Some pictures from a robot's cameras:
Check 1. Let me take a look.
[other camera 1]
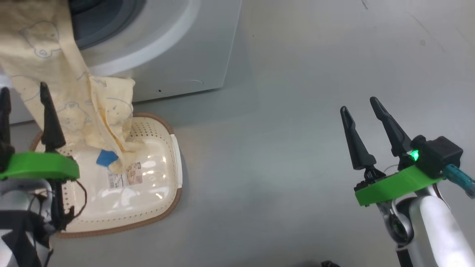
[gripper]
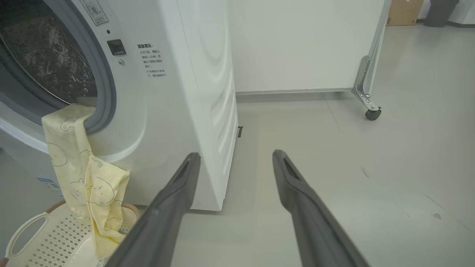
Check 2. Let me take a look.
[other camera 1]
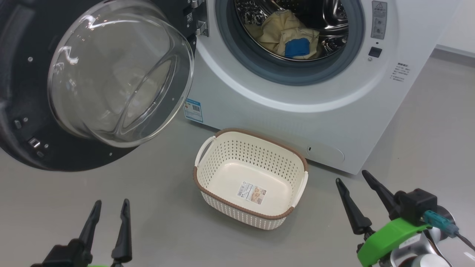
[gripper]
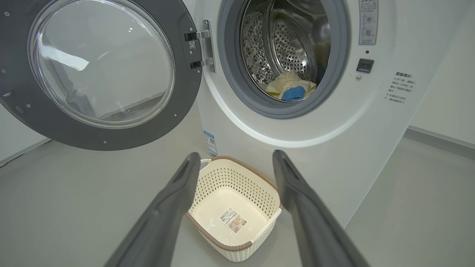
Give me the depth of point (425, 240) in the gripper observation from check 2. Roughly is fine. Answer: The depth is 49 cm.
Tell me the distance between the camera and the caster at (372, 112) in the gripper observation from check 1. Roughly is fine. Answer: 79 cm from the camera.
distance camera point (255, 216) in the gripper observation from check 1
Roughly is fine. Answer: Around 52 cm.
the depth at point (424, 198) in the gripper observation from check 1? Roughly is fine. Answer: Somewhere near 50 cm.
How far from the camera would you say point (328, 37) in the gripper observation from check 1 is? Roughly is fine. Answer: It's roughly 78 cm from the lens.
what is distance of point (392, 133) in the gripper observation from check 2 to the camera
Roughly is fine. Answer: It's roughly 31 cm from the lens.
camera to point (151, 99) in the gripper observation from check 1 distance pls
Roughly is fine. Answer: Depth: 30 cm.
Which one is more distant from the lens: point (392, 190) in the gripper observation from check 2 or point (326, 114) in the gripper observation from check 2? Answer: Farther: point (392, 190) in the gripper observation from check 2
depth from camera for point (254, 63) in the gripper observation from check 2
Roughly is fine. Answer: 67 cm.
